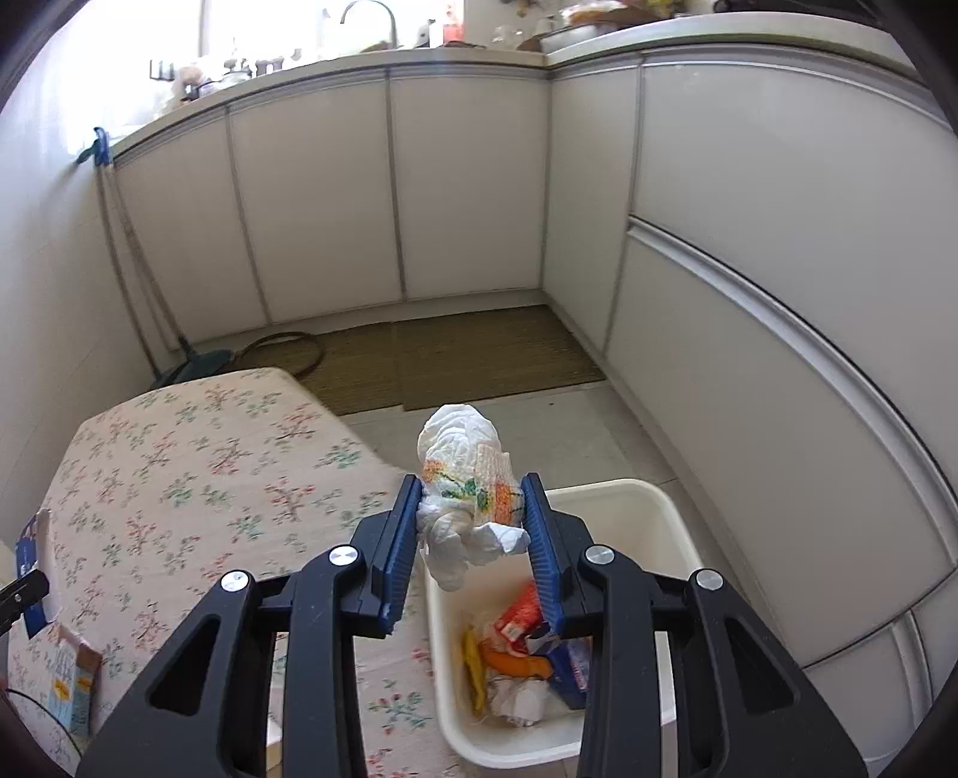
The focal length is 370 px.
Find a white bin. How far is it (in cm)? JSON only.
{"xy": [671, 514], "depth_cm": 28.8}
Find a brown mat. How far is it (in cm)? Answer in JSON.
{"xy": [453, 360], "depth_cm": 92.7}
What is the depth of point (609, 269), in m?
0.681
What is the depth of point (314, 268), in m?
0.875
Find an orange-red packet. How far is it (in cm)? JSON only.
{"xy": [520, 609], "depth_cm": 38.4}
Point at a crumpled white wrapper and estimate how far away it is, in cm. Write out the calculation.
Location: (463, 474)
Opposite edges: (420, 503), (518, 485)
Span in pixels = sqrt((518 - 420)^2 + (503 - 485)^2) = 100 px
Real span: about 3.0 cm
Depth = focal length * real span / span in pixels = 370 * 3.0 / 100 = 11.1 cm
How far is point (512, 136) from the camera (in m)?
0.761
